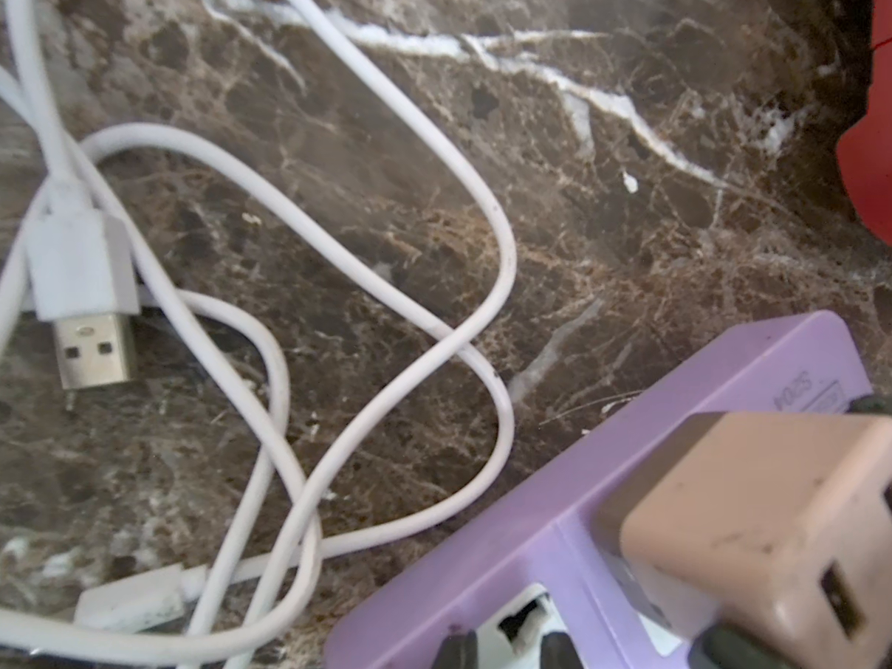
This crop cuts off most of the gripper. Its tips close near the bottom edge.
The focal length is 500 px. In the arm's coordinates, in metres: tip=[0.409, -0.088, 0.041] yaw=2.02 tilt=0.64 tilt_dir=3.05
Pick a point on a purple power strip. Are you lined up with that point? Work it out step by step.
Purple power strip: pixel (490, 551)
Where the gripper would land if lowered vertically: (493, 647)
Offset right in the picture ≈ 0.002 m
Offset up in the picture ≈ 0.017 m
Picture right, in the arm's axes = (cos(yaw), sin(yaw)) = (cos(2.02), sin(2.02)) = (-0.434, 0.901)
Picture up, in the arm's axes = (-sin(yaw), cos(yaw)) = (-0.901, -0.434)
Move = offset right * picture right + offset up * picture up = 0.002 * (-0.434, 0.901) + 0.017 * (-0.901, -0.434) = (-0.016, -0.006) m
New position = tip + move = (0.409, -0.088) + (-0.016, -0.006) = (0.393, -0.094) m
Distance to move = sqrt((-0.016)^2 + (-0.006)^2) = 0.017 m
Lined up (within 0.02 m)? 0.017 < 0.02, so yes
